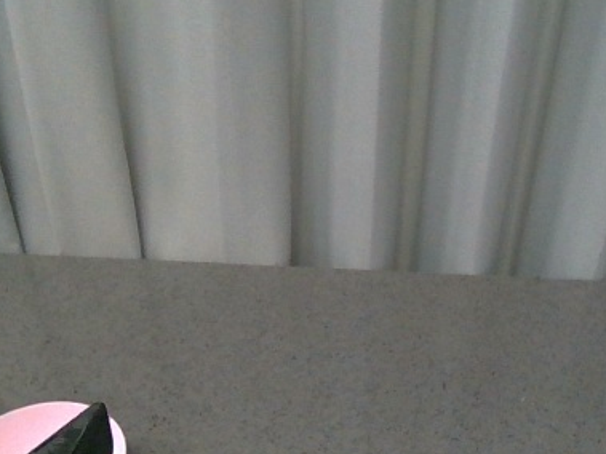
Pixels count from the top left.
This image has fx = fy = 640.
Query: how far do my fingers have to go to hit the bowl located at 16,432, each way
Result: left by 21.5 centimetres / down by 25.1 centimetres / forward by 25.7 centimetres
